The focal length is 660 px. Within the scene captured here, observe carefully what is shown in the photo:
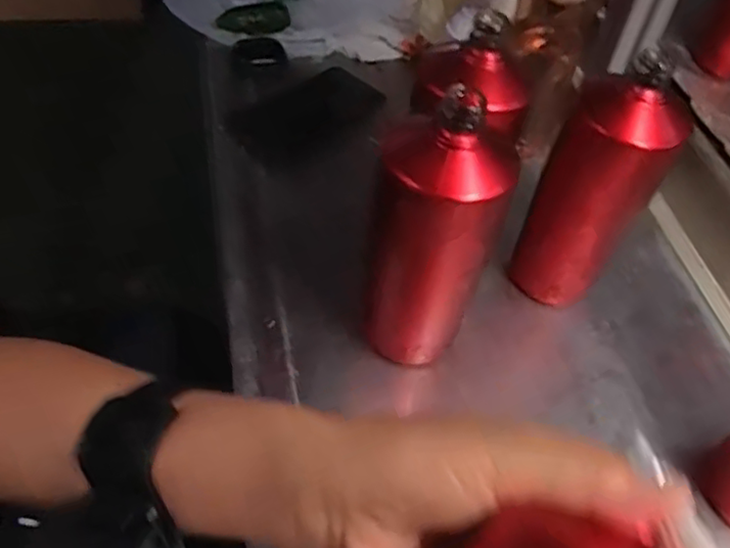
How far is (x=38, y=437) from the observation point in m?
0.28

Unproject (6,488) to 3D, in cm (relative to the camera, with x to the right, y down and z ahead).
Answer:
(-15.7, 9.4, 28.6)

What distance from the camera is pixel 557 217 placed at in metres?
0.49

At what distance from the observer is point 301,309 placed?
1.649 feet

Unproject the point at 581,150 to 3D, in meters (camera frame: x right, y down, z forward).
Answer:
(0.146, -0.083, 0.447)

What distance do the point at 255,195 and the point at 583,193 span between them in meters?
0.28

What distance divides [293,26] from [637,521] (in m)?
0.67

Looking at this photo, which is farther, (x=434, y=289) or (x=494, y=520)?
(x=434, y=289)

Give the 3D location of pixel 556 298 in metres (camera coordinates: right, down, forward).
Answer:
(0.161, 0.020, 0.549)

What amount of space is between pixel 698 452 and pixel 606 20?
0.40m

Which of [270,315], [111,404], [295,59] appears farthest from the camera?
[295,59]

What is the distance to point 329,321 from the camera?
50.1cm

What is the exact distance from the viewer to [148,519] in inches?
10.14

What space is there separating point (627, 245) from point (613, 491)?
0.46 m

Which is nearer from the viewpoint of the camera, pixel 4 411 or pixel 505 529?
pixel 505 529

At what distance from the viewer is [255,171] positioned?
2.017 ft

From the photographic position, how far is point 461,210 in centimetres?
37.2

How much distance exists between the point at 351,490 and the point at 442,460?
0.03 metres

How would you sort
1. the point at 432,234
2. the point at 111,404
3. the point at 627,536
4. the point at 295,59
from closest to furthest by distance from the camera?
the point at 627,536, the point at 111,404, the point at 432,234, the point at 295,59

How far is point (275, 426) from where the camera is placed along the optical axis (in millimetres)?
242

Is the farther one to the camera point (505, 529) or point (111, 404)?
point (111, 404)

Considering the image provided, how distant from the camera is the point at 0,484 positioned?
285 millimetres

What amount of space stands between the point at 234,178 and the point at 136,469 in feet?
1.24
